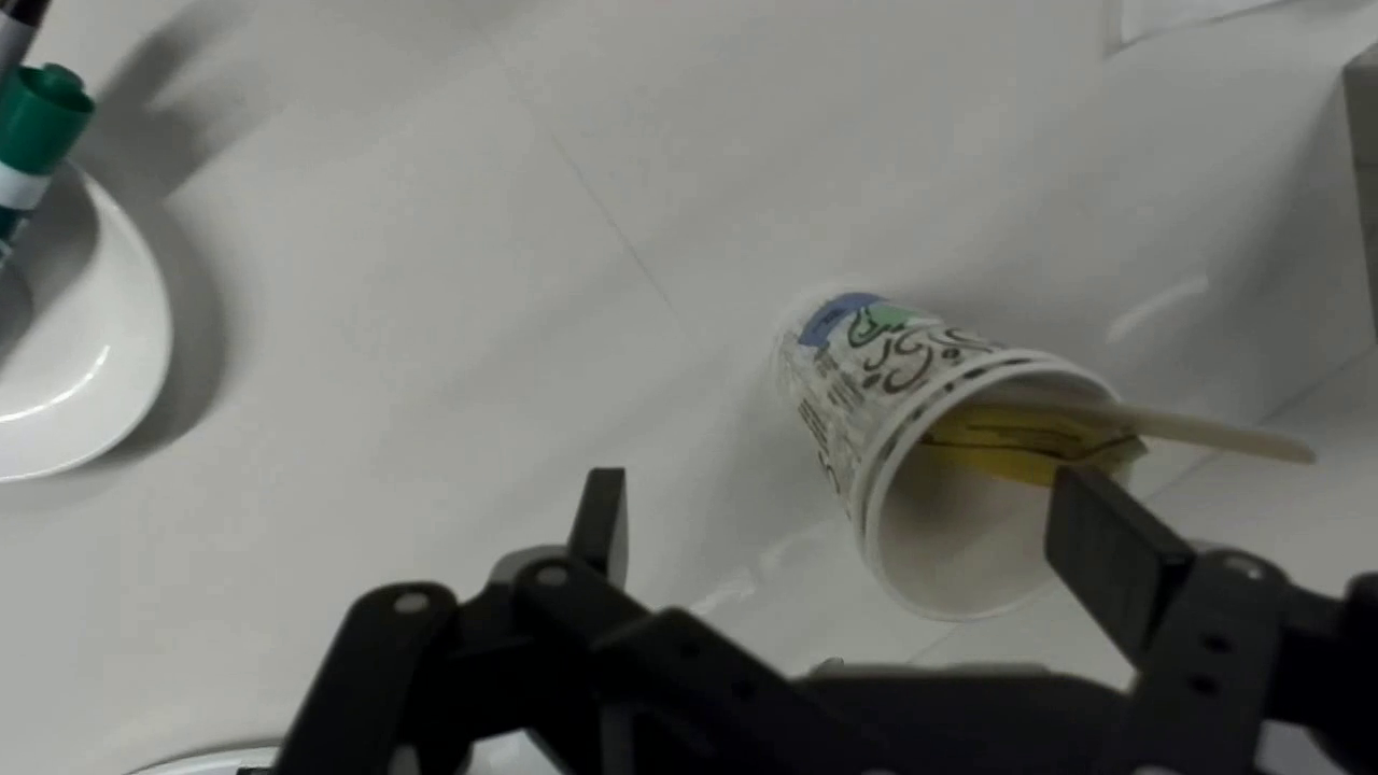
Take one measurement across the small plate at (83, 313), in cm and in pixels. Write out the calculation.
Real span ~ 9.6 cm
Edge pixels: (86, 173), (86, 461)
Span in the image = 461 - 173 = 288 px
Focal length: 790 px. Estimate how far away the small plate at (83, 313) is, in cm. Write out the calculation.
Depth = focal length * real span / span in the image = 790 * 9.6 / 288 = 26.3 cm
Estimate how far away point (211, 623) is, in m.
0.323
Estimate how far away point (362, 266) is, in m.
0.281
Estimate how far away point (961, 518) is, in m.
0.269
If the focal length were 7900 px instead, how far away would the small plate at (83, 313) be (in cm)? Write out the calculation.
Depth = focal length * real span / span in the image = 7900 * 9.6 / 288 = 263.3 cm
